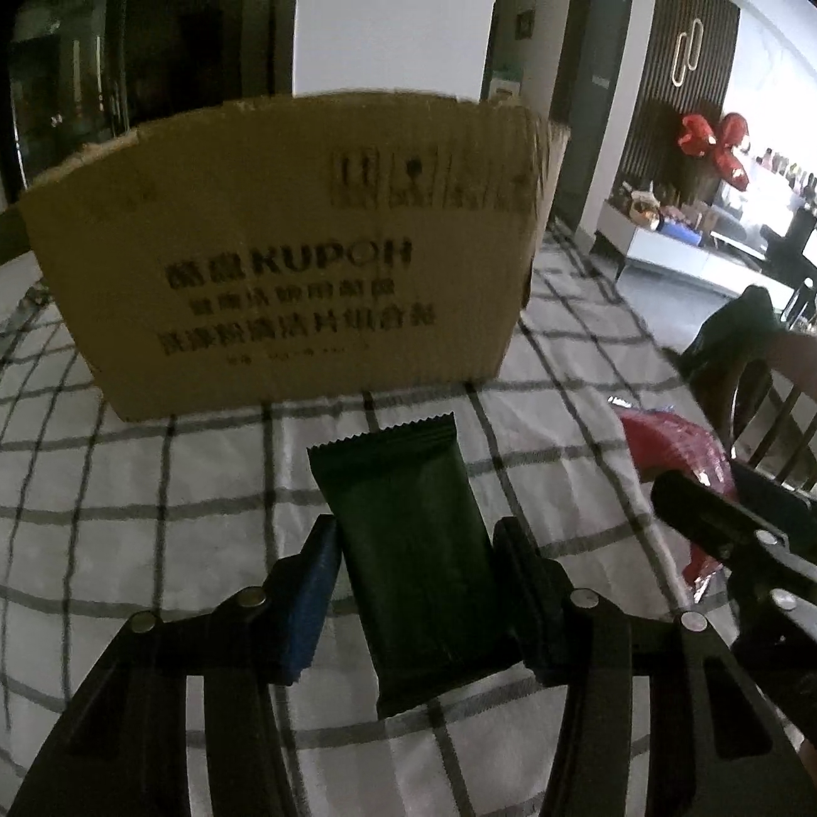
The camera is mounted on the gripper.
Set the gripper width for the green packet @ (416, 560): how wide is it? Close to 4.4 cm.
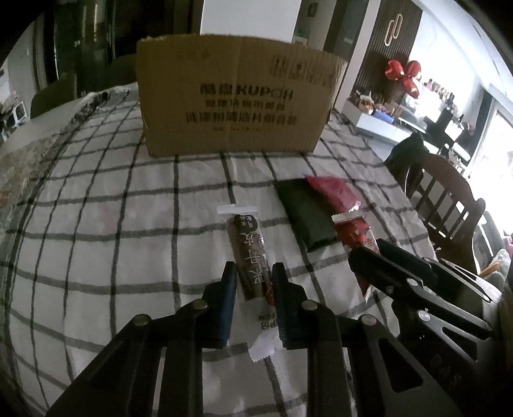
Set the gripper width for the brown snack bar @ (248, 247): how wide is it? Close to 2.1 cm.
